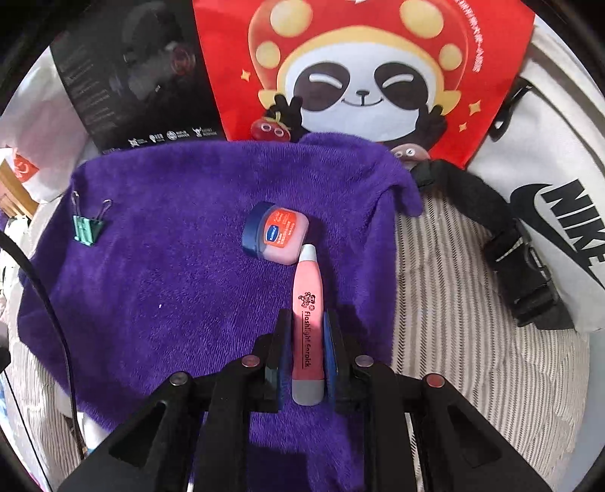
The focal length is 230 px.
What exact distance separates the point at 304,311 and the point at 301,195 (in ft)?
0.26

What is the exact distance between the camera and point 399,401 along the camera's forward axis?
5.7cm

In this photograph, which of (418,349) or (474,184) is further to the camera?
(474,184)

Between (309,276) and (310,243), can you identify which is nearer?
(309,276)

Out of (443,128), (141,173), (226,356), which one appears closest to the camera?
(226,356)

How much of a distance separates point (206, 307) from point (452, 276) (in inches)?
6.72

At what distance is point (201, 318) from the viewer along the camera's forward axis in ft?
0.42

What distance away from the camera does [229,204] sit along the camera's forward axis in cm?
16.2

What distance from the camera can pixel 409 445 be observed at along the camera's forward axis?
0.04 m

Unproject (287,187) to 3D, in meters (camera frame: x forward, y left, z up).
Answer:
(0.156, 0.014, 0.049)

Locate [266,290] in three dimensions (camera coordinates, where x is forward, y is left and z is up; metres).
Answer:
(0.137, 0.025, -0.020)

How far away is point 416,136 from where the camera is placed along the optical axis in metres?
0.15

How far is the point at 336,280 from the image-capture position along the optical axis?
0.14m

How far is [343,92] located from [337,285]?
0.13 m

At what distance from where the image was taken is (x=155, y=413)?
4.8 centimetres

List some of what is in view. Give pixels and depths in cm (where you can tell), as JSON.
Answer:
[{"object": "pink flashlight earpick", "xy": [308, 326], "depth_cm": 11.4}, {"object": "white Nike bag", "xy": [548, 227]}, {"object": "towel", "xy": [170, 284], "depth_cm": 13.8}, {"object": "small Vaseline jar", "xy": [276, 237], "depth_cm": 13.2}]

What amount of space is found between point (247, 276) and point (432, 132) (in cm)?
17.6

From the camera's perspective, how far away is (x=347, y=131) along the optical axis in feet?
0.51
